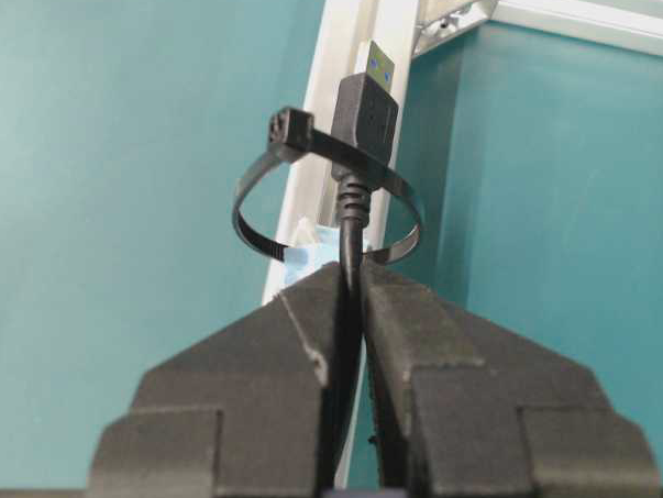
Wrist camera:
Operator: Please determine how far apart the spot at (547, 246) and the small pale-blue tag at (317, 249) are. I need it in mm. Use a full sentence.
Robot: The spot at (547, 246) and the small pale-blue tag at (317, 249) sit about 90 mm from each other.
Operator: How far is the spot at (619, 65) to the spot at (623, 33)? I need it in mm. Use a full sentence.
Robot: The straight-line distance between the spot at (619, 65) and the spot at (623, 33) is 11 mm.
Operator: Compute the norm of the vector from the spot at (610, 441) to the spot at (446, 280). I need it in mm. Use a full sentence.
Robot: Measured point to point, the spot at (610, 441) and the spot at (446, 280) are 145 mm apart.
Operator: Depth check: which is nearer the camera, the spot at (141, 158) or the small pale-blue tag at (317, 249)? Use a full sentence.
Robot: In the depth comparison of the spot at (141, 158) and the small pale-blue tag at (317, 249), the closer one is the small pale-blue tag at (317, 249).
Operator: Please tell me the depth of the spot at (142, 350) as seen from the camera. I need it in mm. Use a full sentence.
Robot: From the viewpoint of this photo, the spot at (142, 350) is 204 mm away.
